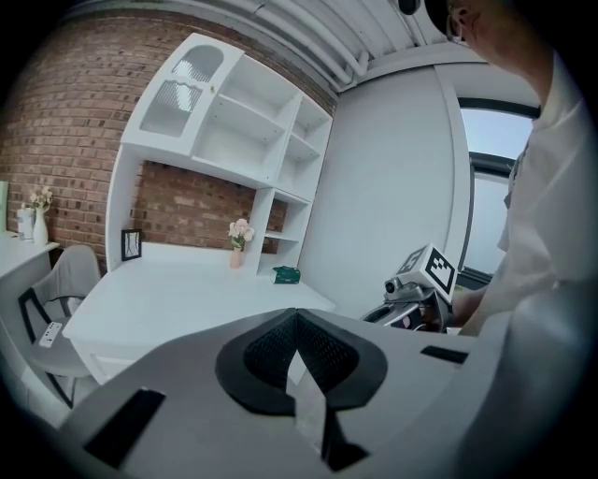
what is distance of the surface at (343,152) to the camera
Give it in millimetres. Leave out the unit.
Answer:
1100
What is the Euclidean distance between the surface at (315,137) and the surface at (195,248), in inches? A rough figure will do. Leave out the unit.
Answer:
43
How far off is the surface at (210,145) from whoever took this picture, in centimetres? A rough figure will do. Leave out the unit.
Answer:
63
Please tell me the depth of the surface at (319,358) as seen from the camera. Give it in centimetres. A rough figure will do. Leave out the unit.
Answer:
8
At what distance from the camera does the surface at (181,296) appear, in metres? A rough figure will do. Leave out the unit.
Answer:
0.42
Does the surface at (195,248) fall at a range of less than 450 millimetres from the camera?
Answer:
no
